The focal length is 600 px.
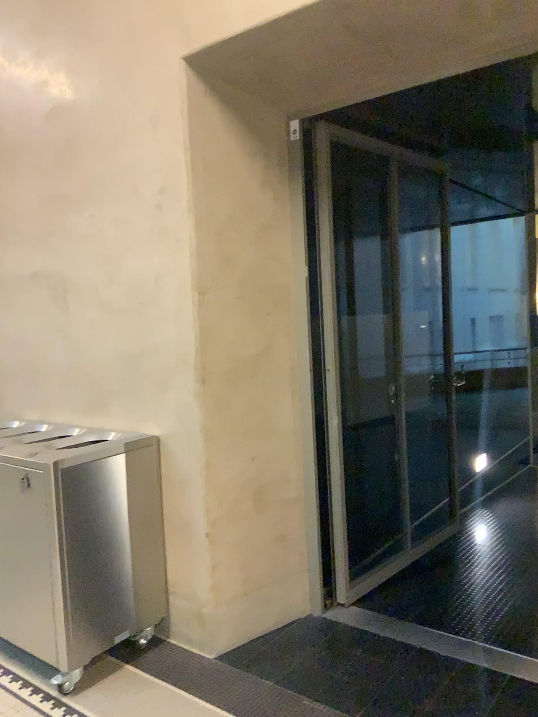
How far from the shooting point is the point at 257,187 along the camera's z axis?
2.87 meters

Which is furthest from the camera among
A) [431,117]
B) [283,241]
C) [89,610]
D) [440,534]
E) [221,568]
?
[440,534]

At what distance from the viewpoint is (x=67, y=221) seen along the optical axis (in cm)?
315

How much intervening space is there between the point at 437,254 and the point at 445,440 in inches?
50.0

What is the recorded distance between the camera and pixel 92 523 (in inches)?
100

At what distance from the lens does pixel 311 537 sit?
3.05 m

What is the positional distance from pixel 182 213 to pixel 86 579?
1.63 metres

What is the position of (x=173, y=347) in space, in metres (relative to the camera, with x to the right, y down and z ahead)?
(-0.43, -0.02, 2.71)

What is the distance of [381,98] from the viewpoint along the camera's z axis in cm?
305

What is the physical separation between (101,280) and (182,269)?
60 cm

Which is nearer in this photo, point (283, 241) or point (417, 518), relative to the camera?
point (283, 241)

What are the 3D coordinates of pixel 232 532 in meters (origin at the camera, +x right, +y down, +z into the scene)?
(-0.17, 0.86, 2.81)

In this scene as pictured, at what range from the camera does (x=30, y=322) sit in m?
3.43

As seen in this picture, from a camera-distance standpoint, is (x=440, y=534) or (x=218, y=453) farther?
(x=440, y=534)

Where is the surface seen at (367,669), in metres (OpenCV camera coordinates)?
(0.43, 1.38, 2.57)

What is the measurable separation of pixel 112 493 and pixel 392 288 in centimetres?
192

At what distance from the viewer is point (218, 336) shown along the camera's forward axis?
108 inches

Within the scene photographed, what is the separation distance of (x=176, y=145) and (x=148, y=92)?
33cm

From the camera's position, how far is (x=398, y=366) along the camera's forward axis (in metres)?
3.56

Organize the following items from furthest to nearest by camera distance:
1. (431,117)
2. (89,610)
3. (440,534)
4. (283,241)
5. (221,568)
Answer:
1. (440,534)
2. (431,117)
3. (283,241)
4. (221,568)
5. (89,610)

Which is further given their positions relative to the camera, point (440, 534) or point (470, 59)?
point (440, 534)

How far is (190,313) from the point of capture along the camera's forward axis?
2621 millimetres

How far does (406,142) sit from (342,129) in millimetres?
650
